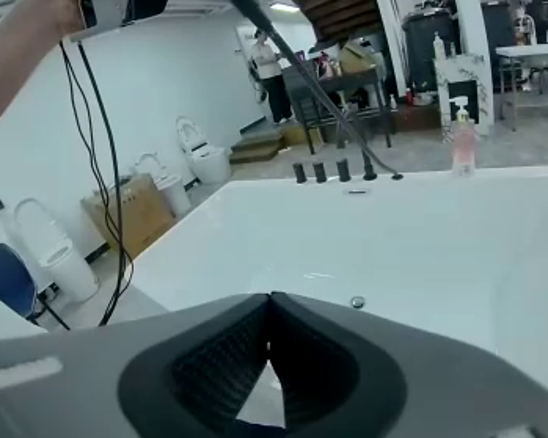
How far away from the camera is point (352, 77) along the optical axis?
6.800 feet

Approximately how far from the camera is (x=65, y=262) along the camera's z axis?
158.3cm

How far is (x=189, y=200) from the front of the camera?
109.52 inches

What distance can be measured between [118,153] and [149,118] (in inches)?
25.34

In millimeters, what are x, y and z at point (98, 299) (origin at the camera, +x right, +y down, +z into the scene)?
(-1491, 732, 1757)

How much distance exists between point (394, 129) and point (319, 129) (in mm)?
998

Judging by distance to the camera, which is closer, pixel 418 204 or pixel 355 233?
pixel 418 204

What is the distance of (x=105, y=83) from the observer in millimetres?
2231

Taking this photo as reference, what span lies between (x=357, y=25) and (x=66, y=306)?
581.4cm

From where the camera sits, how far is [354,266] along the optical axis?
1.023m

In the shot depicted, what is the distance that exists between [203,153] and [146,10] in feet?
10.320

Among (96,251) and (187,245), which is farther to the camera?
(96,251)

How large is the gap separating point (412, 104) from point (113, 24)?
9.989ft

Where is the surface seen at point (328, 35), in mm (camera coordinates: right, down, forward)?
(1093, -3533, 3711)

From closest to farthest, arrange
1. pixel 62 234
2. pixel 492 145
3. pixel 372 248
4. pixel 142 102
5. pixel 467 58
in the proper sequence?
pixel 372 248, pixel 467 58, pixel 492 145, pixel 62 234, pixel 142 102

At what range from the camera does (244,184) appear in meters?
1.240

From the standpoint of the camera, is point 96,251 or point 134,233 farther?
point 96,251

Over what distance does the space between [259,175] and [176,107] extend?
5.276 ft

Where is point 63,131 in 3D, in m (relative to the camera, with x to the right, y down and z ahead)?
(-2.338, -0.885, 1.984)

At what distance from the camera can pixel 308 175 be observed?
250.5 cm

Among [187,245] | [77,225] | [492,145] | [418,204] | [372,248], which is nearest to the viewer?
[418,204]

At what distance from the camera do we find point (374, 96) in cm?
261.9

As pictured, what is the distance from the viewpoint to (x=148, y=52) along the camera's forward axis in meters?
2.550
